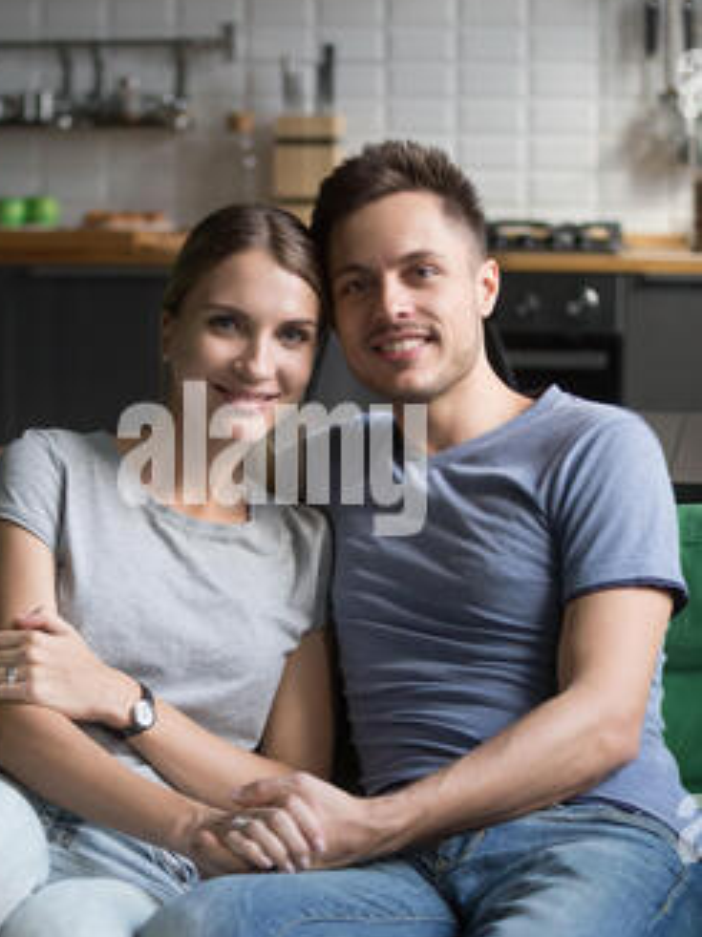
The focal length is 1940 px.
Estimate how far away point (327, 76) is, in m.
5.648
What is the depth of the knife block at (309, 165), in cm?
559.0
